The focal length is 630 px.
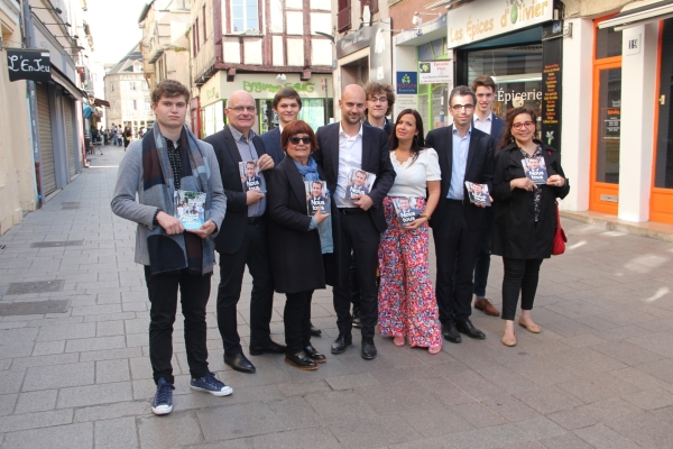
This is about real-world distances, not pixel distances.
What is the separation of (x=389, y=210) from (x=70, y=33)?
25.8 m

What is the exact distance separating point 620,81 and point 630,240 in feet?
8.54

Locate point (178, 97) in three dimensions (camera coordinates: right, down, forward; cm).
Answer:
(-91, -74, 366)

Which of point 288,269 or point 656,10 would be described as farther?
point 656,10

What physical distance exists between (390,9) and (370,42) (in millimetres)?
1355

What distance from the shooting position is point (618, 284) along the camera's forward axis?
21.3 ft

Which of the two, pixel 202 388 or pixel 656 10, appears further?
pixel 656 10

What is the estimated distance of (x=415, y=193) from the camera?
4.72m

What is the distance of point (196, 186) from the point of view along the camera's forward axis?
149 inches

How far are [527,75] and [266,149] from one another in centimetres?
918

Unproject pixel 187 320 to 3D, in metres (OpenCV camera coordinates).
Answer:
(-0.93, 0.60, 3.96)

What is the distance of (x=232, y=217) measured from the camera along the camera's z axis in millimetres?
4246

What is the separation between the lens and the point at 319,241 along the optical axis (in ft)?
14.5

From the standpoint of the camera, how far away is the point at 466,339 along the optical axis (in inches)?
199

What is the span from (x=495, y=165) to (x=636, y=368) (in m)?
1.78

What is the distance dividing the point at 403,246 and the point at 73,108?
24.5 m

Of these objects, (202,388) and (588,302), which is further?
(588,302)

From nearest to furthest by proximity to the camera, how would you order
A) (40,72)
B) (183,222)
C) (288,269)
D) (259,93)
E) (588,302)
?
(183,222) → (288,269) → (588,302) → (40,72) → (259,93)

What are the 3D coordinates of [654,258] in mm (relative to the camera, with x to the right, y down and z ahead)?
(3746, 403, 7461)

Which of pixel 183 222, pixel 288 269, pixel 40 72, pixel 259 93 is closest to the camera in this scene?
pixel 183 222

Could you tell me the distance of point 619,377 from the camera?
4.18 m

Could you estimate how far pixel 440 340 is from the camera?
15.7 ft

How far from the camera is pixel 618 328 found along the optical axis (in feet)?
17.0
